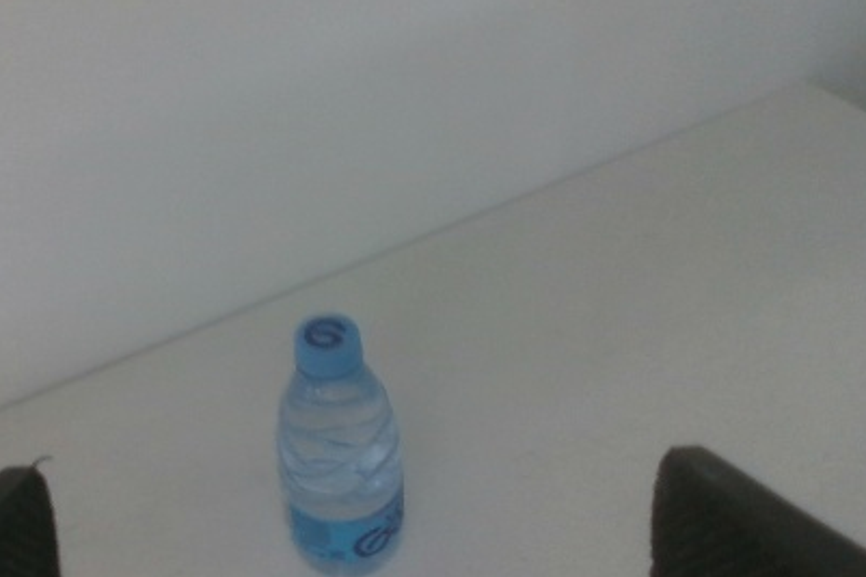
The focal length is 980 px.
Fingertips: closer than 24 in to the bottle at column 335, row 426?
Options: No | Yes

Yes

